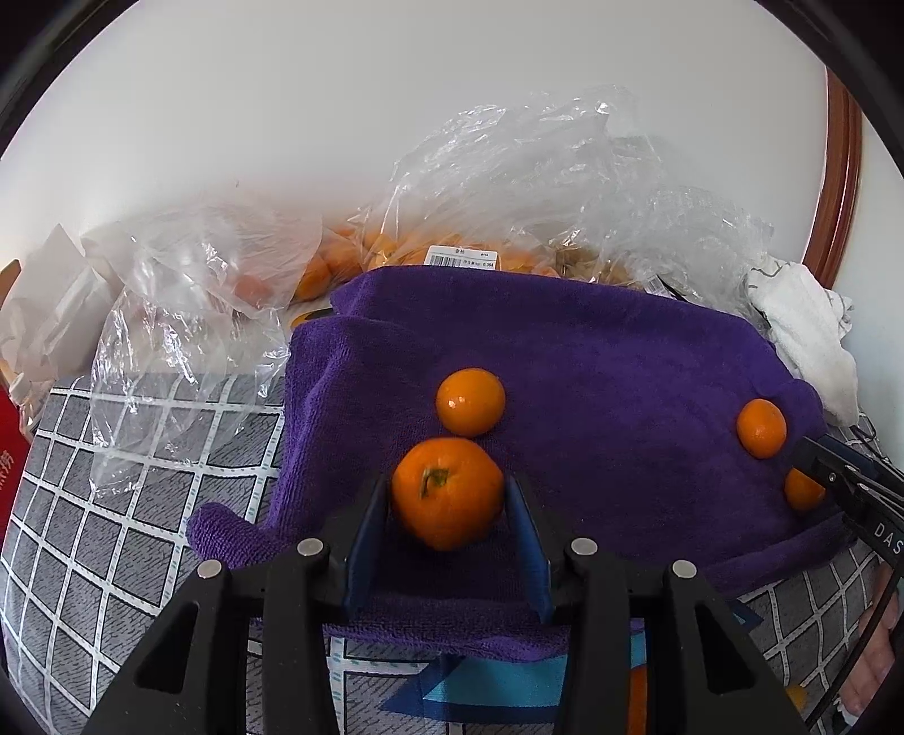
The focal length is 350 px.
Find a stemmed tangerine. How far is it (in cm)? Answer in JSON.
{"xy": [447, 492], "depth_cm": 10.2}
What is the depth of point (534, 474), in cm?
15.2
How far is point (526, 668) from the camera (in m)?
0.094
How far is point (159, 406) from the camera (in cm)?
16.0
